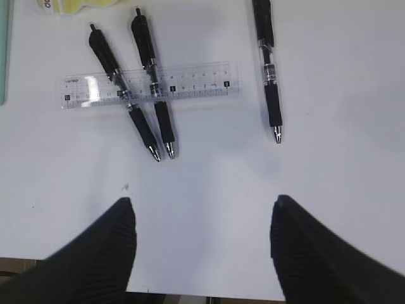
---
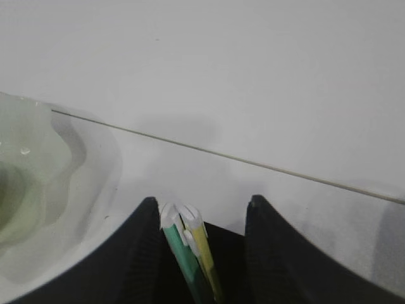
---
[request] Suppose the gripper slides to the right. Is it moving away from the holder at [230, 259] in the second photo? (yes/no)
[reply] no
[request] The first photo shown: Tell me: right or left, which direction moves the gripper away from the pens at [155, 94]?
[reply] right
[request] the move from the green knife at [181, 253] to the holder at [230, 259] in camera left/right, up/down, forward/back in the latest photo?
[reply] right by 3.4 cm, down by 0.4 cm, forward by 0.1 cm
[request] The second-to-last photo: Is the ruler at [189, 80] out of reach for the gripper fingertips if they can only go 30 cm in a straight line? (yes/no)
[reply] no
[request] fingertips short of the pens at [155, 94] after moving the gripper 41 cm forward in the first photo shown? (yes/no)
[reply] no
